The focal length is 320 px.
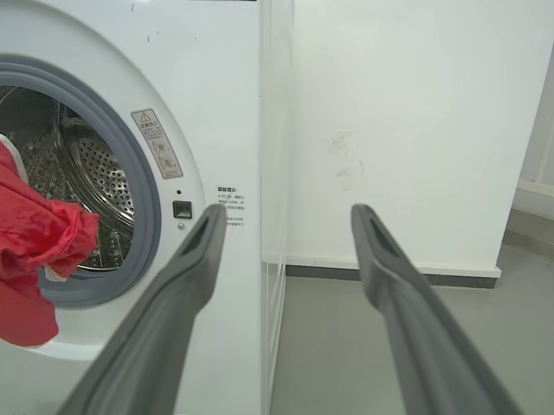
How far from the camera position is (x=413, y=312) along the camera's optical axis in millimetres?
73

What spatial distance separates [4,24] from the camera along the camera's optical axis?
331 mm

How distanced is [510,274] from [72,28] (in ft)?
4.565

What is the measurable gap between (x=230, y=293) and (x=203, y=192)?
0.452ft

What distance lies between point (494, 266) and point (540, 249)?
1.362ft

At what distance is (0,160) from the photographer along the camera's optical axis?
30.3 cm

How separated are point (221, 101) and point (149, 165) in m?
0.125

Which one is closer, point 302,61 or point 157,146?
point 157,146

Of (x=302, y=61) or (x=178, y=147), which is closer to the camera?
(x=178, y=147)

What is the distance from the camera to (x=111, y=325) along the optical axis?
0.479m

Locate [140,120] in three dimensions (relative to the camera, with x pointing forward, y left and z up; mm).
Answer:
(357, 154, 98)

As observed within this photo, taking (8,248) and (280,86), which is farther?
(280,86)

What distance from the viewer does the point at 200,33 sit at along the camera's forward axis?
301 mm

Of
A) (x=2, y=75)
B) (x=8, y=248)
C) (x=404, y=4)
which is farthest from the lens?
(x=404, y=4)

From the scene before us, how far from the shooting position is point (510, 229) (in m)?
1.305

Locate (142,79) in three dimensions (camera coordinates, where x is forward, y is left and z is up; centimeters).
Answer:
(33.0, 14.2, 13.5)

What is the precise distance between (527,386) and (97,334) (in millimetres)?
896

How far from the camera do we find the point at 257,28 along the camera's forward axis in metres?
0.295

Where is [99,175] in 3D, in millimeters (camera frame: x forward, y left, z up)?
(829, 464, 84)

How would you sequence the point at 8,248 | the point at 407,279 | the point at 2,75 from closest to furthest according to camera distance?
the point at 407,279
the point at 8,248
the point at 2,75

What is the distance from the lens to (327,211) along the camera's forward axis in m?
1.018

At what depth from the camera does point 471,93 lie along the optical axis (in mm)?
855

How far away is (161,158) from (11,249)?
166 mm
